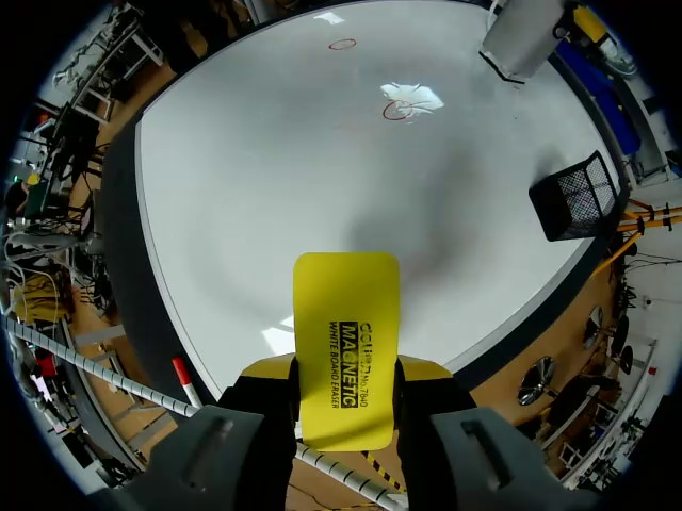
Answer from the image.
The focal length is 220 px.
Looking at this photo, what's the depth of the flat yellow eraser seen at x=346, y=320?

0.092 meters.

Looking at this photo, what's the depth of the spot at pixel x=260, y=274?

0.205 meters.

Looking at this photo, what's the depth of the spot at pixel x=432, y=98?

0.200 meters.

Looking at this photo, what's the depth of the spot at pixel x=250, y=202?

0.206 meters.

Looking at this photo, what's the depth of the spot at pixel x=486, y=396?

0.205 meters.

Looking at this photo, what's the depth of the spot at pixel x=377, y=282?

0.095 meters.

